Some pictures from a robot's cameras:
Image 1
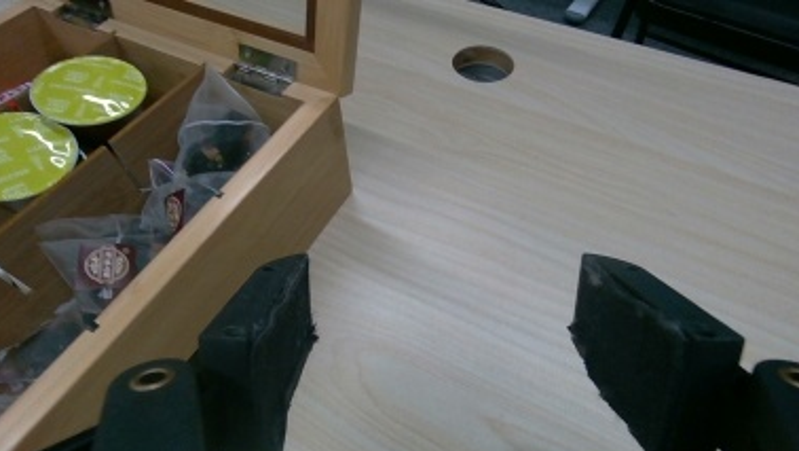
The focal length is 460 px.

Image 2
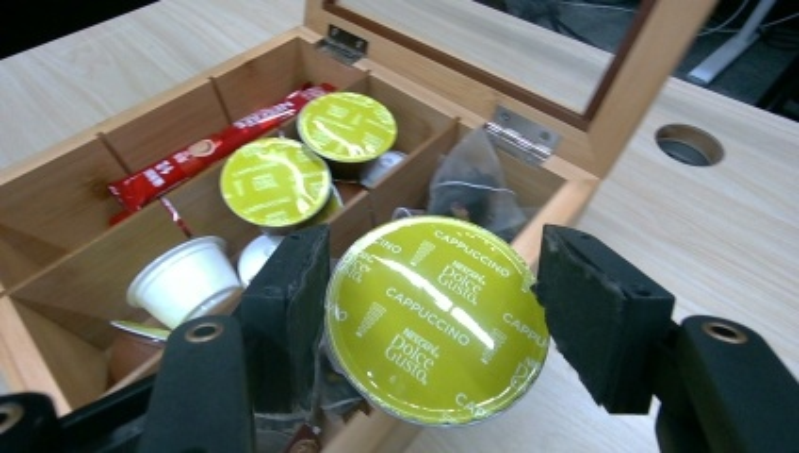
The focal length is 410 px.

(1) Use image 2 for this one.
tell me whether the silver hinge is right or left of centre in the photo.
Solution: right
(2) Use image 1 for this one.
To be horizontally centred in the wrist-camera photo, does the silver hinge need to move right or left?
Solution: right
